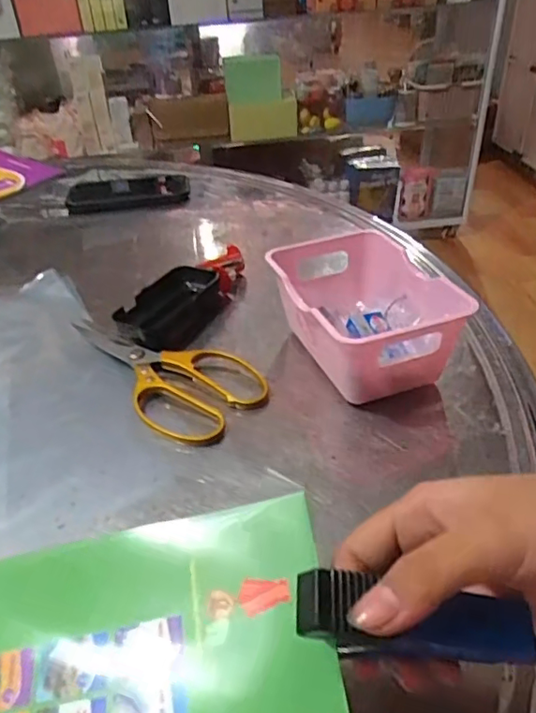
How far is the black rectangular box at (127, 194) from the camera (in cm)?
75.9
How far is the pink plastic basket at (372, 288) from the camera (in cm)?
44.6
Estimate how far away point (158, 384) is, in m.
0.459
